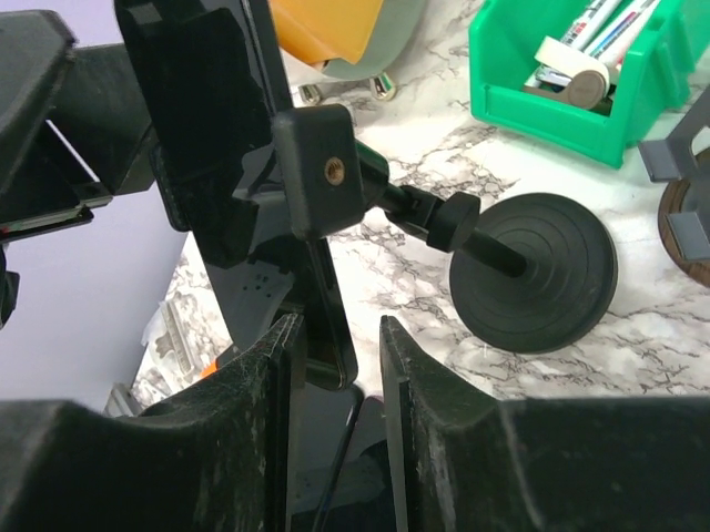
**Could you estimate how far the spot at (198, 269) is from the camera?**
Maybe 637 millimetres.

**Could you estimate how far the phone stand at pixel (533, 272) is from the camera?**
Maybe 283 millimetres.

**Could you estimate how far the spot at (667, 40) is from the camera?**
Maybe 213 millimetres.

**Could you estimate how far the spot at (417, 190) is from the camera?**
Maybe 192 millimetres.

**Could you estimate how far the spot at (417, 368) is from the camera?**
Maybe 95 millimetres.

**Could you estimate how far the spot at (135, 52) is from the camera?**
Maybe 144 millimetres.

